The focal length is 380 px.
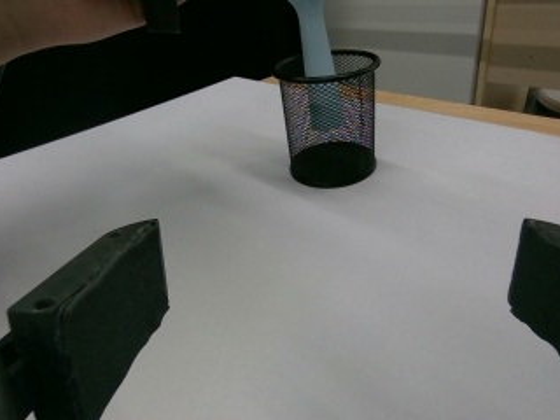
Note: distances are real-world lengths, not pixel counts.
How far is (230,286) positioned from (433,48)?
1.457 m

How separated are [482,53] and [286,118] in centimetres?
129.1

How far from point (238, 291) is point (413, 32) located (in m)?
1.485

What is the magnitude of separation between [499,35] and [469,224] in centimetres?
130.1

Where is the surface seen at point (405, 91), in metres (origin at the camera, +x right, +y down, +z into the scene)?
(0.530, -0.500, 1.575)

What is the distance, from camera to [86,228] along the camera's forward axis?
1.108ft

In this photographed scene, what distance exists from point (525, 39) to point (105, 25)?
4.515 feet

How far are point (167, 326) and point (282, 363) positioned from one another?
0.251 ft

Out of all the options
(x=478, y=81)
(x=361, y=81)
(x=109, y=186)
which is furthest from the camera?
(x=478, y=81)

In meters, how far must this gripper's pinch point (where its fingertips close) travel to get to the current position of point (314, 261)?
0.150

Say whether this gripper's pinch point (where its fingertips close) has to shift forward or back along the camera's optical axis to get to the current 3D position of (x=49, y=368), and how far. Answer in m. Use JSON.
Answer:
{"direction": "back", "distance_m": 0.049}

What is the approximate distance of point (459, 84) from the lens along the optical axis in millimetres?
1392

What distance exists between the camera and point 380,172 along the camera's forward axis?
34.4 cm

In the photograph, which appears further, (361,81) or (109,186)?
(109,186)

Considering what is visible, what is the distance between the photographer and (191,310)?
0.784 ft

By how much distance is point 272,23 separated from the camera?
131.7 cm

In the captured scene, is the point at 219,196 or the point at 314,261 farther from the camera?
the point at 219,196

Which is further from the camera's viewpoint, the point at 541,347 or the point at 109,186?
the point at 109,186

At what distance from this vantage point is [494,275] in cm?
22.3

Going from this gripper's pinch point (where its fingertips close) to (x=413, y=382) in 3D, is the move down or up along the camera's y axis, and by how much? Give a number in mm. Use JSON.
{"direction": "down", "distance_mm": 76}

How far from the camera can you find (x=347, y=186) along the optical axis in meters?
0.334

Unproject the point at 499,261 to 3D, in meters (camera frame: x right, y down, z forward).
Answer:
(0.139, 0.033, 0.231)

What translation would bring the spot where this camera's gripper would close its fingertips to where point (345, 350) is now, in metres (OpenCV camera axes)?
(0.019, 0.068, 0.086)

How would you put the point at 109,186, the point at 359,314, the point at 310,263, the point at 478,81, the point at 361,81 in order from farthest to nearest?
the point at 478,81, the point at 109,186, the point at 361,81, the point at 310,263, the point at 359,314

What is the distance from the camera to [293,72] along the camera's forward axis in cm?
33.3

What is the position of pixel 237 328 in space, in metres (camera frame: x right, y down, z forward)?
(-0.024, 0.068, 0.222)

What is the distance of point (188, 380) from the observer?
199 millimetres
